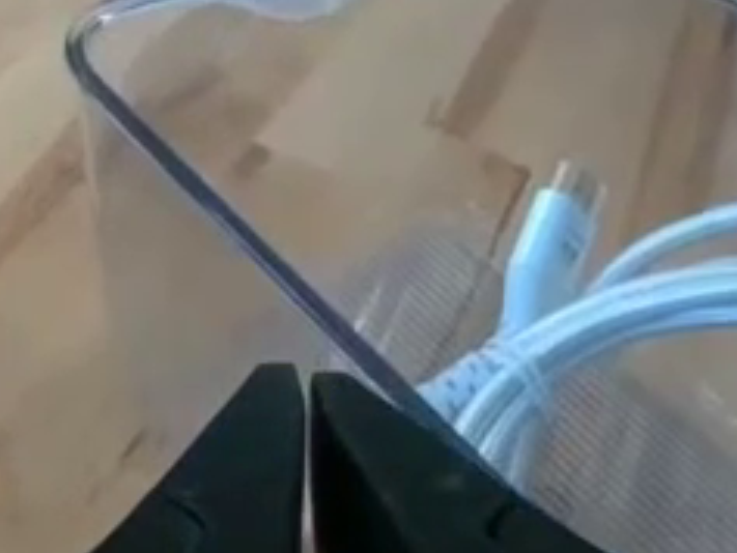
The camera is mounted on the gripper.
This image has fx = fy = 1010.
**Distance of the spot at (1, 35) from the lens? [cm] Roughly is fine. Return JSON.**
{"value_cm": 35}

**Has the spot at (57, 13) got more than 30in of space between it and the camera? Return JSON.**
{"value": false}

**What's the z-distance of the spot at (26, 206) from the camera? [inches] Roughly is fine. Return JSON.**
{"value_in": 12}

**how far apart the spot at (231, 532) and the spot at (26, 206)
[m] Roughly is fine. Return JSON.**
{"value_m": 0.25}

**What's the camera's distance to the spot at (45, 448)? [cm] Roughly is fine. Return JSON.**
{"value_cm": 24}

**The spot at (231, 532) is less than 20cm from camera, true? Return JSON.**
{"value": true}

